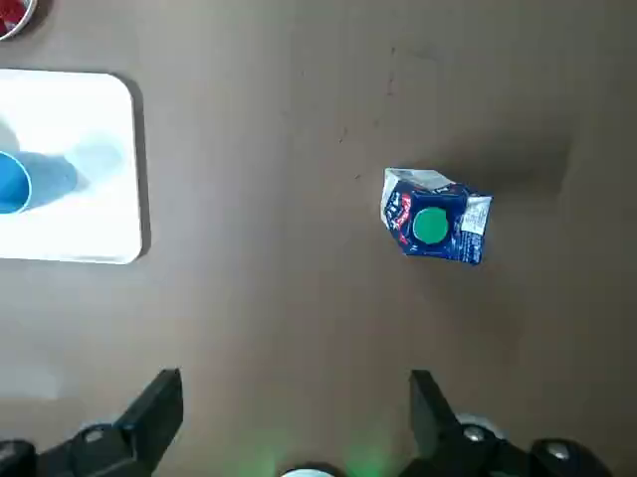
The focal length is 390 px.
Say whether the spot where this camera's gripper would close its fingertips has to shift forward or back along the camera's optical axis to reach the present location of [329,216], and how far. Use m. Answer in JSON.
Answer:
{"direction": "forward", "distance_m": 0.403}

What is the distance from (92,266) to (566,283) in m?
0.719

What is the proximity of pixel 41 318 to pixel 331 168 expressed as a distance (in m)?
0.516

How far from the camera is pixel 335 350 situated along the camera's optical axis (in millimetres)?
611

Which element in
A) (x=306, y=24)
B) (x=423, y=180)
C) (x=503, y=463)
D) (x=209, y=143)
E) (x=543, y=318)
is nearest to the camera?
(x=503, y=463)

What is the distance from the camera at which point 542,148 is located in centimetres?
52.9

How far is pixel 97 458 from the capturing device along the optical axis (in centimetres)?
8.7

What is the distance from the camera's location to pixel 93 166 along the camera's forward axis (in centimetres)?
54.1

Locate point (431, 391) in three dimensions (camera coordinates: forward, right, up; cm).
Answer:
(12.4, 3.6, -4.9)

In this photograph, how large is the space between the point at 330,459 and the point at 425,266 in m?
0.377

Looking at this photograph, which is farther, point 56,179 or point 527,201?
point 527,201

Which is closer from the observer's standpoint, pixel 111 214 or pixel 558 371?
pixel 111 214

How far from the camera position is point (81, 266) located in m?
0.585

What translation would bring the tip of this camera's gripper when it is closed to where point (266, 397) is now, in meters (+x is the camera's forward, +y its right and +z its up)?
(0.479, -0.080, -0.207)

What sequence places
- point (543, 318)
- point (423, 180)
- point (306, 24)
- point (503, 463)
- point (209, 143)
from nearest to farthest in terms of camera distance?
point (503, 463), point (423, 180), point (306, 24), point (209, 143), point (543, 318)

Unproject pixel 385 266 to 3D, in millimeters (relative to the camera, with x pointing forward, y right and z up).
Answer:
(576, 98, -40)

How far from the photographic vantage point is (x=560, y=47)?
0.497m

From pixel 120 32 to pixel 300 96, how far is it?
9.83 inches

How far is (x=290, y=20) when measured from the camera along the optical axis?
1.632 ft

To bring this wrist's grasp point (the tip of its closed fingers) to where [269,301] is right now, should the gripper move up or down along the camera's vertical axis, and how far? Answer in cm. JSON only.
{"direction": "down", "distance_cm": 4.0}

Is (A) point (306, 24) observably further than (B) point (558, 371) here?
No

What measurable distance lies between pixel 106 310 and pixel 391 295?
0.445 metres

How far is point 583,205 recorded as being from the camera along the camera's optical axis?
1.790 ft

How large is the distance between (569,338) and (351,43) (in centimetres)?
54.7

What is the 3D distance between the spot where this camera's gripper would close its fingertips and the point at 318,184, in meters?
0.415

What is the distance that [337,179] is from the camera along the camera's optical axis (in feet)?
1.791

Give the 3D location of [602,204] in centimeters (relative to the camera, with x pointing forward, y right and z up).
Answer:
(54.4, 40.3, 5.1)
